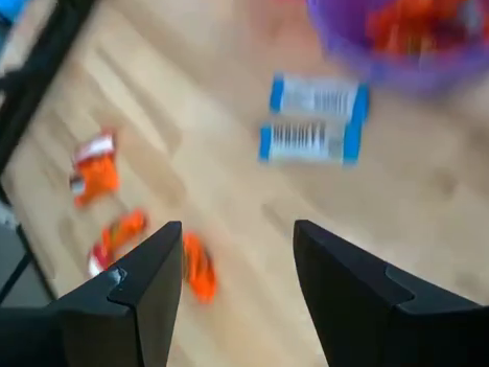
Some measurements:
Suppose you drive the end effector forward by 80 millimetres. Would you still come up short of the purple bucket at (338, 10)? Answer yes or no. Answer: yes
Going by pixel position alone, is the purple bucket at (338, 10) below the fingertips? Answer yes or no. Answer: no
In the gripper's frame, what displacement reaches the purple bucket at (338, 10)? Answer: right 81 millimetres, up 86 millimetres, forward 185 millimetres
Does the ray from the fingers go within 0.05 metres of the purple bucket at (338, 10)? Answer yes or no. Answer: no
